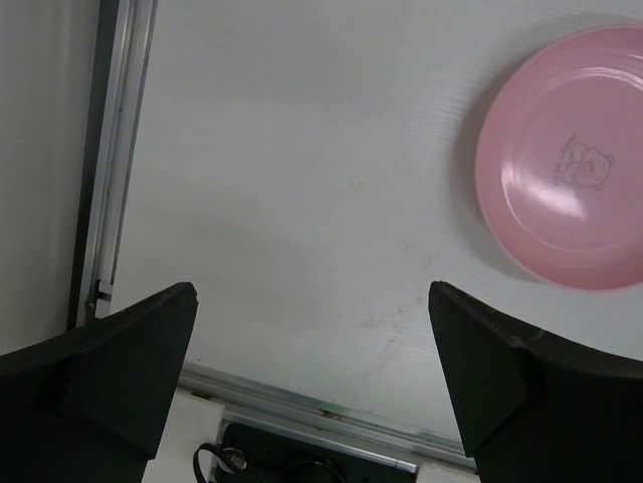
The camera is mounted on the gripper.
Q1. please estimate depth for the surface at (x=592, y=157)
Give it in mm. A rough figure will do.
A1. 310 millimetres

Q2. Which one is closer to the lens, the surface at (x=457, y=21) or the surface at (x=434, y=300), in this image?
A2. the surface at (x=434, y=300)

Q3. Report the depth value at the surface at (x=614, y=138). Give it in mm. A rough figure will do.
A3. 307 millimetres

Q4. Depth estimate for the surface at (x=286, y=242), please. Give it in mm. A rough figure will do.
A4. 357 millimetres

